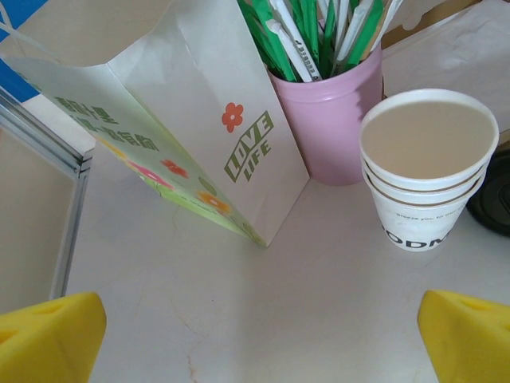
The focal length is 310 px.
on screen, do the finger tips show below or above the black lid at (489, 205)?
below
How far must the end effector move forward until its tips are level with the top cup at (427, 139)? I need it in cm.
around 14.9 centimeters
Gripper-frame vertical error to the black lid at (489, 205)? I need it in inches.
down by 2.8 inches
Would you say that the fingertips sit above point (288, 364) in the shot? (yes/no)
yes
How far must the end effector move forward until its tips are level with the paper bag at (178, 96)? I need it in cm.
around 15.2 centimeters
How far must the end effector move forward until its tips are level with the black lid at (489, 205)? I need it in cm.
around 19.9 centimeters
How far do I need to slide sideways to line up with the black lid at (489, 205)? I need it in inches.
right by 8.9 inches
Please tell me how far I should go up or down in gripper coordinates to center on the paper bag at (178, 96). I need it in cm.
up by 3.8 centimeters
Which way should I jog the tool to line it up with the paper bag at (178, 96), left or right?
left
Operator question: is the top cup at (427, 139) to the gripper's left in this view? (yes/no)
no
